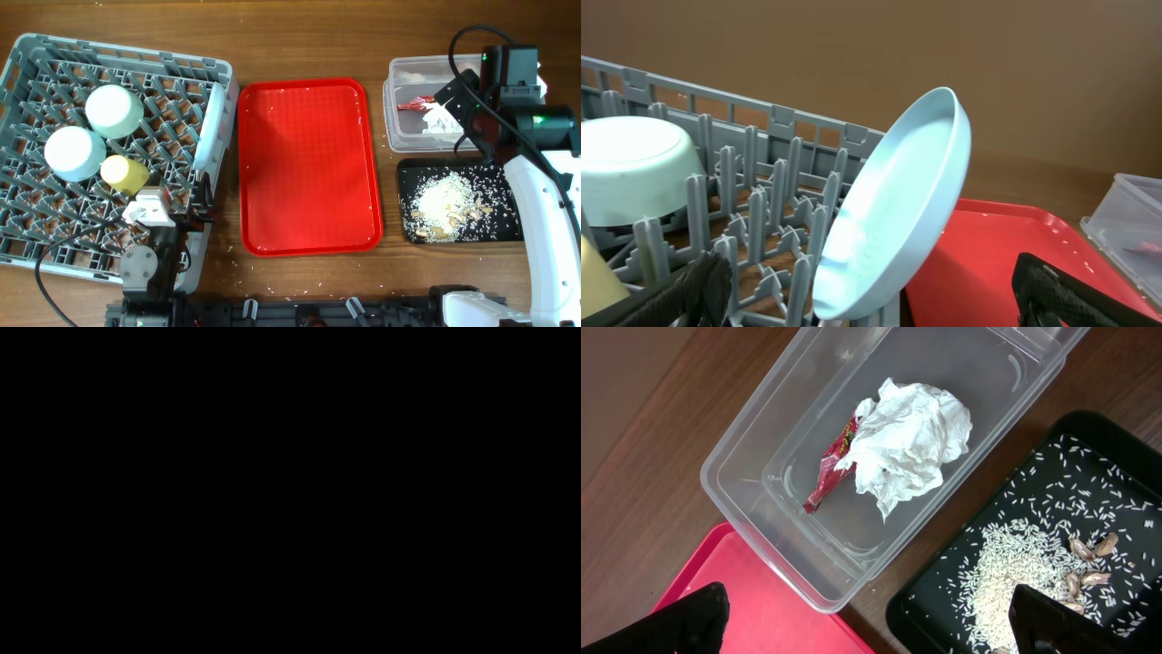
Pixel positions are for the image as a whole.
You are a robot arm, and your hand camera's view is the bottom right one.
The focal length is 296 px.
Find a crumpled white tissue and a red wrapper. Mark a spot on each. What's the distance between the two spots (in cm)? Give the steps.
Crumpled white tissue: pixel (909, 445), depth ≈ 29.4 cm
Red wrapper: pixel (828, 476), depth ≈ 33.0 cm
Difference across the image ≈ 9.0 cm
Depth difference = 33.0 − 29.4 = 3.6 cm
Total distance = √(difference across the image² + depth difference²) = √(9.0² + 3.6²) = 9.7 cm
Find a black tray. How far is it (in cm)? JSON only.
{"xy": [1126, 512], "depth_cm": 27.2}
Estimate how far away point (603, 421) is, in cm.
45.9
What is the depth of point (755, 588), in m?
0.36
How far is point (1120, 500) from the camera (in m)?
0.27
